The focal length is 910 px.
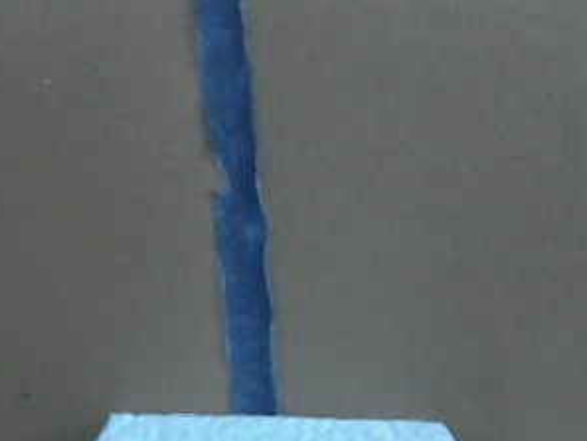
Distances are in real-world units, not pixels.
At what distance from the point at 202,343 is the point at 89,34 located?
2.41 inches

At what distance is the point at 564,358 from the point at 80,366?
88mm

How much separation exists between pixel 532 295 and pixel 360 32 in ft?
0.185

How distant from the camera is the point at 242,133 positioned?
16.8 centimetres

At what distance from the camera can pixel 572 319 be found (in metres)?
0.172

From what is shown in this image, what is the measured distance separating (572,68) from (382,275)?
50 millimetres

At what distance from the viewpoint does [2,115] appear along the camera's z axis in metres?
0.167

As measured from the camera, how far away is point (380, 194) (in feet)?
0.557

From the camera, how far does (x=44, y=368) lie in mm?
170

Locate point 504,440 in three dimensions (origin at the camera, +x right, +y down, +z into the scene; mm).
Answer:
(37, 39, 173)

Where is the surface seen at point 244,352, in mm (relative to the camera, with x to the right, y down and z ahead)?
(-9, 24, 171)

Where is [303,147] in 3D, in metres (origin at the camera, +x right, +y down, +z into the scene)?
(0.002, -0.013, 0.169)

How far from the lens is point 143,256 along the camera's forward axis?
0.555 ft

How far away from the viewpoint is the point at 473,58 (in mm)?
169

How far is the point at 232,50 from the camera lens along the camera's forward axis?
0.167 m

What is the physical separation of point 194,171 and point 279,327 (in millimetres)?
33

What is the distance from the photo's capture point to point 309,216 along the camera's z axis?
170 mm

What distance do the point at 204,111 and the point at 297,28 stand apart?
23 mm
